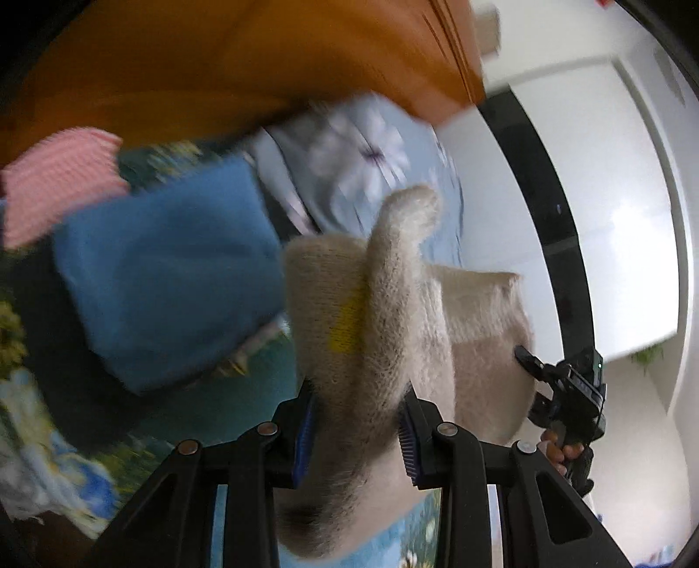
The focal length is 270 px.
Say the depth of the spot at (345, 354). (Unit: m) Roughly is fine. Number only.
0.10

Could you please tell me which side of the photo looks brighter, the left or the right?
The right side

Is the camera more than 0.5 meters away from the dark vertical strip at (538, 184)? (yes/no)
Yes

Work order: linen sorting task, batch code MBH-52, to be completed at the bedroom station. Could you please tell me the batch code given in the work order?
MBH-52

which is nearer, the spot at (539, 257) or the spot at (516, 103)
spot at (516, 103)

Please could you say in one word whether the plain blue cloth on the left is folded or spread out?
Folded

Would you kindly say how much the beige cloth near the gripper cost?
The photo can't tell me that.

